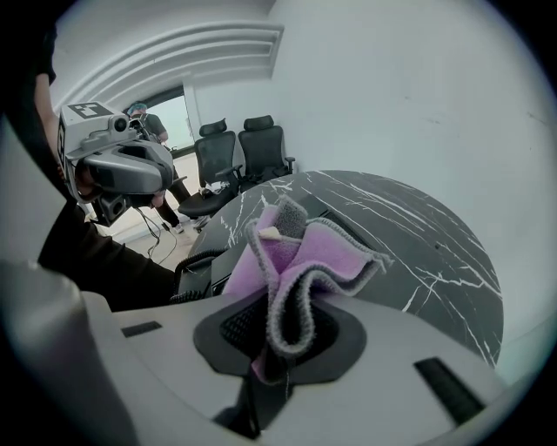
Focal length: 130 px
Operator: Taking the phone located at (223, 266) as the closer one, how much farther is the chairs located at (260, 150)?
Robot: 47.6 inches farther.
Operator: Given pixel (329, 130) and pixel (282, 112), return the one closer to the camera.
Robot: Pretty sure it's pixel (329, 130).
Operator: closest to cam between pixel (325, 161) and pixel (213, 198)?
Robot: That's pixel (325, 161).
